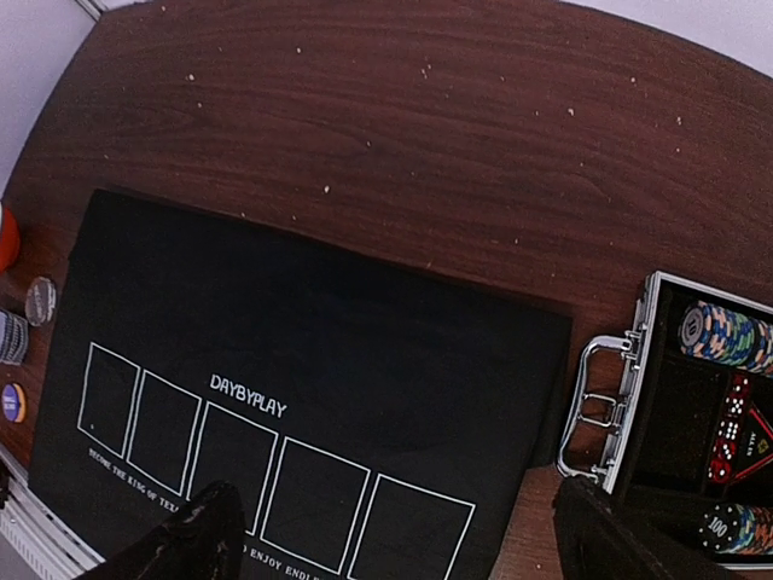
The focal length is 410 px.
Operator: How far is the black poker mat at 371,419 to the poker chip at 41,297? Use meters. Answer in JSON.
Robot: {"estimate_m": 0.431}
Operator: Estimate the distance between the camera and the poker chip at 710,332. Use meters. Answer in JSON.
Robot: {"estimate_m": 0.221}
